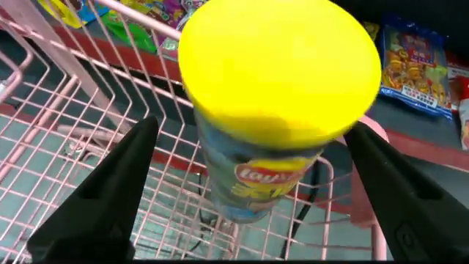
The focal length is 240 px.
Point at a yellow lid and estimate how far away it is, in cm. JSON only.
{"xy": [279, 58], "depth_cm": 8.7}
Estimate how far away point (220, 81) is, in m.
0.085
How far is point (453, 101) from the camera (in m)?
0.500
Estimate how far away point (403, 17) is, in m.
0.547
